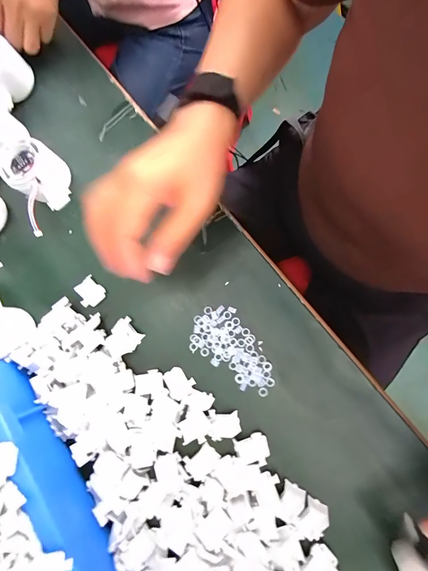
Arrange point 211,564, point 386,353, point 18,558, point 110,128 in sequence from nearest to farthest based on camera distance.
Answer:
point 18,558
point 211,564
point 110,128
point 386,353

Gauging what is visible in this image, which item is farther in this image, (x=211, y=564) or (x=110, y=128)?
(x=110, y=128)

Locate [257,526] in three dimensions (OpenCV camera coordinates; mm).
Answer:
(41, 228, 268)

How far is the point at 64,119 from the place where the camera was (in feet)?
1.189

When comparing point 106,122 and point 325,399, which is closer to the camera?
point 325,399

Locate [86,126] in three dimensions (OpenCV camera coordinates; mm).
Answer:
(-162, -202, 361)

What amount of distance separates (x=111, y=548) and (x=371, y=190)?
16.99 inches

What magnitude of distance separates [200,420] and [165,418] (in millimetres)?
39

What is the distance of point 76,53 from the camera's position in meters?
0.375

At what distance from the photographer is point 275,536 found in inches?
10.53

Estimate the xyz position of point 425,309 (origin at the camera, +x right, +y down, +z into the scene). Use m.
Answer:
(0.305, 0.035, 0.408)

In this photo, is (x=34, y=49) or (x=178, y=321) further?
(x=34, y=49)

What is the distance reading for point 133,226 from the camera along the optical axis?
0.220 meters

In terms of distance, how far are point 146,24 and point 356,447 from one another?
77.9 cm

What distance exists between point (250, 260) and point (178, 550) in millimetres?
297

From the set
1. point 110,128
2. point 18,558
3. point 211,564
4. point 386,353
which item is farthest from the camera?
point 386,353

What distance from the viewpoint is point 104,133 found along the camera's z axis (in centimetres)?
35.4

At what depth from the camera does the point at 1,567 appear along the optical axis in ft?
0.692

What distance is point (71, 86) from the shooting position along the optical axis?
1.200 ft

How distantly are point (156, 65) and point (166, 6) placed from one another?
3.67 inches

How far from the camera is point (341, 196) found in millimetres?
342

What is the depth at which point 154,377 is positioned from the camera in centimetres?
30.7

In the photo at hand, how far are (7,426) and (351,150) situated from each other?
1.336ft
